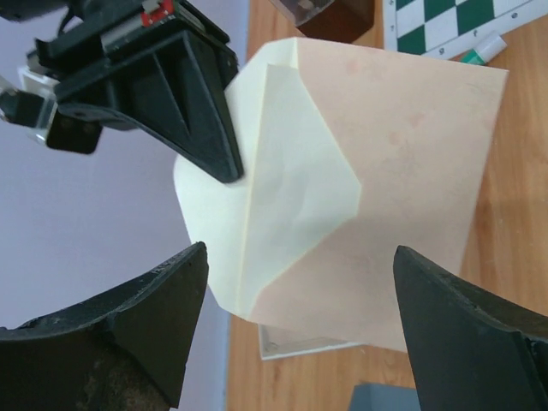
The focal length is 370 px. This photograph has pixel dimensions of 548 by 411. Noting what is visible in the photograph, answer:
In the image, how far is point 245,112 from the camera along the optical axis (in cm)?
20.2

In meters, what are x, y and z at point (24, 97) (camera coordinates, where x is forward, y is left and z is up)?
(0.255, 0.163, 0.071)

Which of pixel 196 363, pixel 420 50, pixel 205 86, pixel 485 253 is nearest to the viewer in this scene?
pixel 205 86

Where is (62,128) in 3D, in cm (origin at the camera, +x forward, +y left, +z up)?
(27.5, 14.9, 5.5)

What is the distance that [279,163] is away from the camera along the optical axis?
0.646ft

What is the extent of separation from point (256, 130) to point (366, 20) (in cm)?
35.9

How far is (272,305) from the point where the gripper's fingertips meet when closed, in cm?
6.8

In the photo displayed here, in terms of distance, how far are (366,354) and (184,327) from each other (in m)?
0.339

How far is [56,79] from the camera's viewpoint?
0.229 m

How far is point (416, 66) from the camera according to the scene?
18.1cm

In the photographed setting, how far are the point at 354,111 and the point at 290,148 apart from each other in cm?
3.8

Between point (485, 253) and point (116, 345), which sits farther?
point (485, 253)

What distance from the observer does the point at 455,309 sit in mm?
88

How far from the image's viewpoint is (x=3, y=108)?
0.254m

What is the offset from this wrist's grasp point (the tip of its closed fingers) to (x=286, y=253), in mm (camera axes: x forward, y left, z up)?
(53, 4, -7)

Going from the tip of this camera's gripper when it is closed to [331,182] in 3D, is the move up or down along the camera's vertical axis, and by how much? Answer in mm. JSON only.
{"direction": "up", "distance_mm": 31}

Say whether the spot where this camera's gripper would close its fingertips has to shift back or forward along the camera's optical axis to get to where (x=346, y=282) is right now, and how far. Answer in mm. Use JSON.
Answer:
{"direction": "forward", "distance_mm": 49}

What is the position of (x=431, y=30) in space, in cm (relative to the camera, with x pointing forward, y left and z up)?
(39.7, -17.5, 19.4)

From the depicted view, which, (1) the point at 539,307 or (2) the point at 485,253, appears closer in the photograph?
(1) the point at 539,307

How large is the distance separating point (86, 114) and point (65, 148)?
0.062m

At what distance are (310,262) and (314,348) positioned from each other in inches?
12.35

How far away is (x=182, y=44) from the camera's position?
20.0cm

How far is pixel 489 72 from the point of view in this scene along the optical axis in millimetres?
177

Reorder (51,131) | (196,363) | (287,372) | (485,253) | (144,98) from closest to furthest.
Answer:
(144,98), (51,131), (485,253), (287,372), (196,363)

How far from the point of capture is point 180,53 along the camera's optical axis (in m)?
0.206

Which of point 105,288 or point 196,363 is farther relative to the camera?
point 196,363

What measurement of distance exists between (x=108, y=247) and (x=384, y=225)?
1.633 feet
